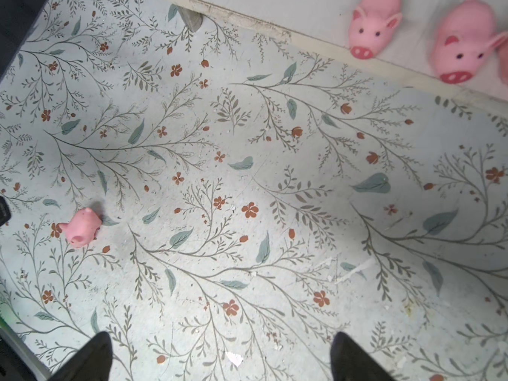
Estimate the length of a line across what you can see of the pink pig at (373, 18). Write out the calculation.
Physical span ~ 3.1 cm
Edge pixels: (356, 9), (394, 30)
Apparent span = sqrt((394 - 356)**2 + (30 - 9)**2) = 43 px
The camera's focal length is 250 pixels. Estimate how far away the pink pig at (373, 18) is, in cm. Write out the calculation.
Distance = focal length * physical span / apparent span = 250 * 3.1 / 43 = 18.0 cm
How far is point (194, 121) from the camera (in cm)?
30.8
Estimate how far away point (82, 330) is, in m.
0.297
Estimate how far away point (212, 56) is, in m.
0.317
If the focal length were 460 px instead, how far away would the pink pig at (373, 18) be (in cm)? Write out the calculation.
Distance = focal length * physical span / apparent span = 460 * 3.1 / 43 = 33.2 cm
